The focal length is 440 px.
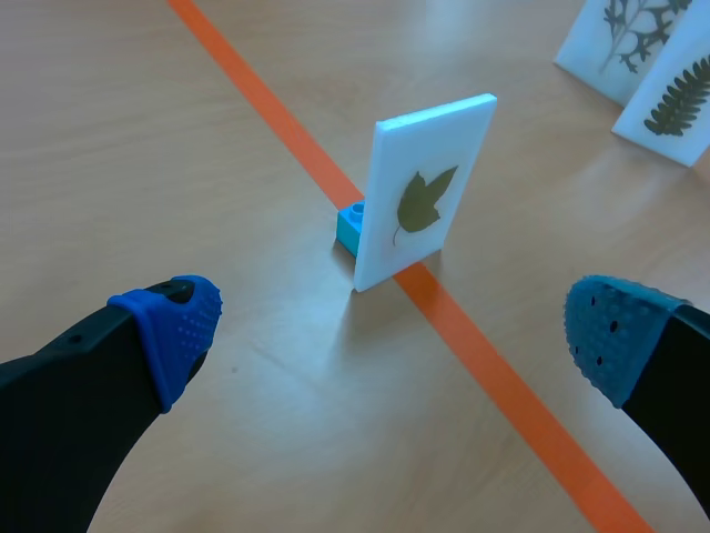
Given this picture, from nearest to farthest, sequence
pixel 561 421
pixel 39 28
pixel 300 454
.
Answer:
pixel 300 454
pixel 561 421
pixel 39 28

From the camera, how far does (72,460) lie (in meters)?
0.07

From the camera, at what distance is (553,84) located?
36.9 centimetres

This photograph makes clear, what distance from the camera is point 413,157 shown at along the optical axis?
166 mm

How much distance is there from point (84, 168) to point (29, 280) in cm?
7.5

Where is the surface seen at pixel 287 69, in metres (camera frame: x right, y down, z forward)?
(-0.053, -0.154, 0.323)

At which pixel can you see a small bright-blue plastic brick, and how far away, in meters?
[351, 223], 0.218 meters

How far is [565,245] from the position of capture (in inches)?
10.18

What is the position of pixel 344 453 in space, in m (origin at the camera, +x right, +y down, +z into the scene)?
(-0.006, 0.071, 0.173)

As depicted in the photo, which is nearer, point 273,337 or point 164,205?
point 273,337

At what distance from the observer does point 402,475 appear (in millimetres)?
171

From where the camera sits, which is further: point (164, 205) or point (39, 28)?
point (39, 28)

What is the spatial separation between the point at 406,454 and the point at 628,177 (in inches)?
10.29

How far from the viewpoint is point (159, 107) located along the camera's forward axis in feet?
0.91

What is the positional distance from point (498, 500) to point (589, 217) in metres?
0.19

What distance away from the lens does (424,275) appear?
229 millimetres

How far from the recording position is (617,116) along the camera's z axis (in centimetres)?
35.5

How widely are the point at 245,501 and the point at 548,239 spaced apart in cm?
21.2
